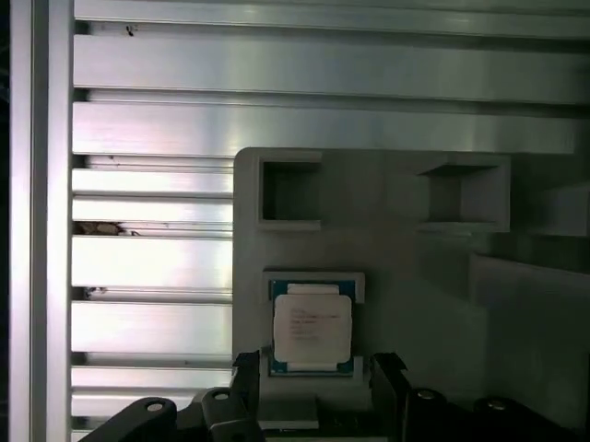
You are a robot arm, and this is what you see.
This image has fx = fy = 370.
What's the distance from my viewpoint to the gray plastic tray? 21.4 cm
